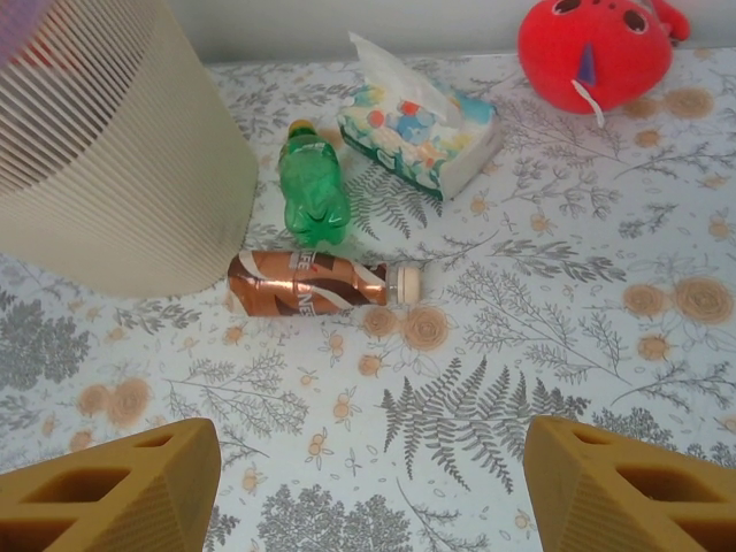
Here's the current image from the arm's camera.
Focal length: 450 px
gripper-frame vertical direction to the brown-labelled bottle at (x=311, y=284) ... Down.
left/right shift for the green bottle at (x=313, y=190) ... 5.2 centimetres to the left.
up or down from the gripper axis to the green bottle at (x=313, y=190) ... Down.
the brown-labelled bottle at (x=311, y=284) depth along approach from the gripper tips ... 26.5 centimetres.
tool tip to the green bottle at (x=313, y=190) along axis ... 34.3 centimetres.
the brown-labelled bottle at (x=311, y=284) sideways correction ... 4.9 centimetres to the left.
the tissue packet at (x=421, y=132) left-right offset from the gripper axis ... 4.7 centimetres to the right.
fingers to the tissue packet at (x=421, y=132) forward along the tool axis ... 35.6 centimetres.
